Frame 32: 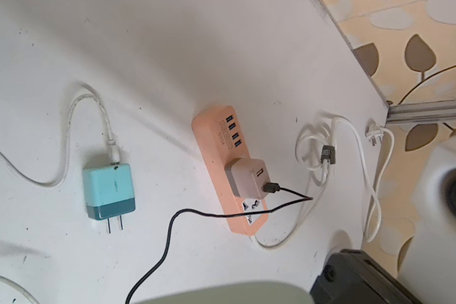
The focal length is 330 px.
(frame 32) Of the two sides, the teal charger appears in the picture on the left.
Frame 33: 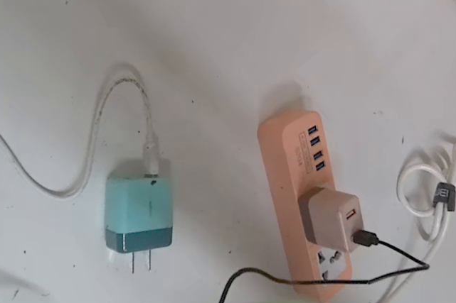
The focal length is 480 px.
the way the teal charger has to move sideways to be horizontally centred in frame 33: right.
